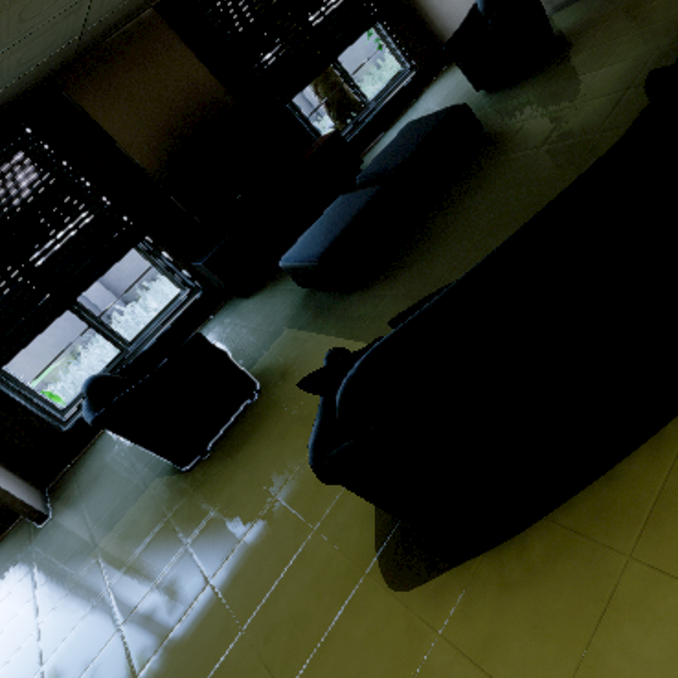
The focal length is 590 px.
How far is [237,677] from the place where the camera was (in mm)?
2674

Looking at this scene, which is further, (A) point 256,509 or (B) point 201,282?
(B) point 201,282

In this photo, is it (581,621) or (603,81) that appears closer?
(581,621)

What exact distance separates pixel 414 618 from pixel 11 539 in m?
5.20

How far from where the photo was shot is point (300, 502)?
10.5 ft

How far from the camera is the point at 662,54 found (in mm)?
3758

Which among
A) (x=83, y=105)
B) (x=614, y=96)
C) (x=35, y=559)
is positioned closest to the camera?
(x=614, y=96)

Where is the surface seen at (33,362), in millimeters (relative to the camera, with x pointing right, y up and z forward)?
(-5594, -337, 12198)

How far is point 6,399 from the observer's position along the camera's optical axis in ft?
20.8

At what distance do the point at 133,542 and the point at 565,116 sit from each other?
4296 mm

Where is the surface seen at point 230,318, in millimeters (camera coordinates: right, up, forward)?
(-1087, 257, 6469)

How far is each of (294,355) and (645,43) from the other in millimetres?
3651

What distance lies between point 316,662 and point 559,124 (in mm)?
3779

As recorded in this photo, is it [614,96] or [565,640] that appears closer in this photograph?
[565,640]

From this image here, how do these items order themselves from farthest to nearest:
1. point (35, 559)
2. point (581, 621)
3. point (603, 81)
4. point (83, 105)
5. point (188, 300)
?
point (188, 300), point (83, 105), point (35, 559), point (603, 81), point (581, 621)

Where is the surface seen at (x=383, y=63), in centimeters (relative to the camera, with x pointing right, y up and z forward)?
(116, 699, 1417)

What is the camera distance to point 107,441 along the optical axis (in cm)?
633

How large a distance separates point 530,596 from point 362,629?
716mm

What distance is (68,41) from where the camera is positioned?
534 cm

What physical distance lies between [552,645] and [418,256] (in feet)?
9.67

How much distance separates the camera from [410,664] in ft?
6.84

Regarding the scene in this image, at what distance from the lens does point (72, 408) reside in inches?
261

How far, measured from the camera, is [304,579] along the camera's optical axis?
2777mm
